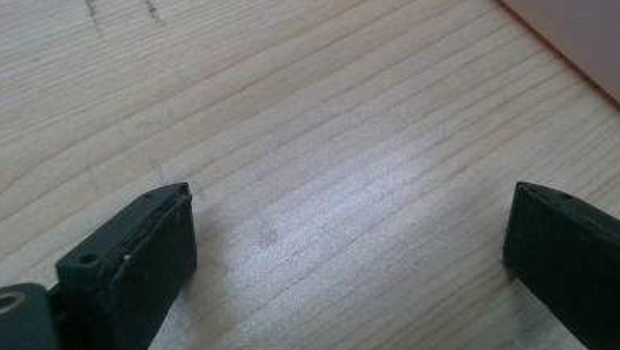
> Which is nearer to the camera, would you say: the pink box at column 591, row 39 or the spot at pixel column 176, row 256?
The spot at pixel column 176, row 256
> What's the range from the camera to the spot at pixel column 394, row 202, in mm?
111 millimetres
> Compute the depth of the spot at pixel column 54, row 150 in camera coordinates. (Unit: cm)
11.7 centimetres
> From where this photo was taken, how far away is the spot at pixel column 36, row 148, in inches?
4.6 inches
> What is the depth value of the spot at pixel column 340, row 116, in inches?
4.8 inches
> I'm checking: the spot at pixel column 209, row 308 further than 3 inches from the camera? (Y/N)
Y
